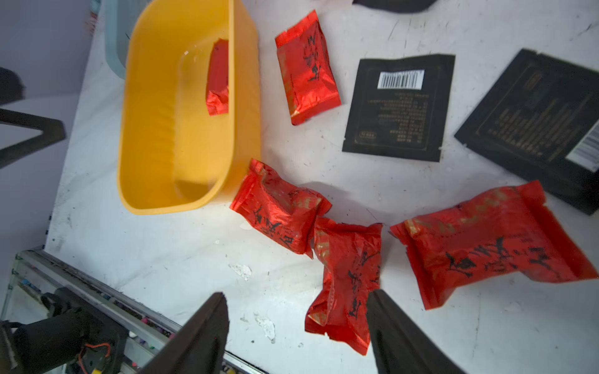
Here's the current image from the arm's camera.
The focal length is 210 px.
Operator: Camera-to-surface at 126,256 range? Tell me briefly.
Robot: The surface at 126,256 is at a depth of 31.3cm.
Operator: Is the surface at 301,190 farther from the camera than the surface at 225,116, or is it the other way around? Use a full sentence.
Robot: Between the surface at 301,190 and the surface at 225,116, the one lying at greater depth is the surface at 225,116.
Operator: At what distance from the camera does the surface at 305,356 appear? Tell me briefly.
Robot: The camera is separated from the surface at 305,356 by 19.1cm.
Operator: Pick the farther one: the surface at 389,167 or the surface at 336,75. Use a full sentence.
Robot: Of the two, the surface at 389,167 and the surface at 336,75, the farther is the surface at 336,75.
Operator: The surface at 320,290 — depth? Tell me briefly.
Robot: The surface at 320,290 is at a depth of 19.5cm.
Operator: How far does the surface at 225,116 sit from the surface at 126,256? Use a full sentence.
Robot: The surface at 126,256 and the surface at 225,116 sit about 24.9cm from each other.
